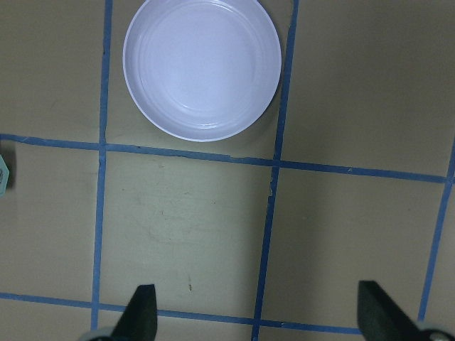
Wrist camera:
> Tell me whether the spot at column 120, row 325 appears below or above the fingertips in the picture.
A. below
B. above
A.
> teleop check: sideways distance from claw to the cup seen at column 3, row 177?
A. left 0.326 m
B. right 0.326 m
A.
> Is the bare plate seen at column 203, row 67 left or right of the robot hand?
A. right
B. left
B.
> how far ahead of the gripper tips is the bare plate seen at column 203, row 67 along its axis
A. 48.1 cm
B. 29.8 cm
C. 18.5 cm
B.
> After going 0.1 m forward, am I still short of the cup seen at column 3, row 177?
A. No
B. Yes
B.
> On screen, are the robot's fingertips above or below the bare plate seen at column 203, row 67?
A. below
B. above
A.
